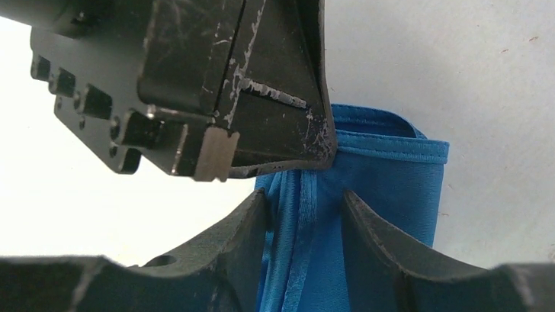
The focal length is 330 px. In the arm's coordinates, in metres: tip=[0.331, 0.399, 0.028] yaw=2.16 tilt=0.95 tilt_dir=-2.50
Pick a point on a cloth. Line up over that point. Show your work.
Cloth: pixel (389, 162)
Going straight down, the gripper lands at: (302, 196)
Error right in the image ≈ 0.039 m
Error up in the image ≈ 0.015 m
Image right, in the arm's axes = (cos(yaw), sin(yaw)) = (cos(2.16), sin(2.16)) = (-0.556, 0.831)
Image up, in the arm's axes = (-sin(yaw), cos(yaw)) = (-0.831, -0.556)
Move = error right · image right + error up · image up = 0.039 · (-0.556, 0.831) + 0.015 · (-0.831, -0.556) = (-0.034, 0.024) m
New position = tip + move = (0.331, 0.399) + (-0.034, 0.024) = (0.297, 0.423) m
Length of the move = √((-0.034)² + 0.024²) = 0.042 m
Lined up already (within 0.02 m)? 0.042 ≥ 0.02, so no
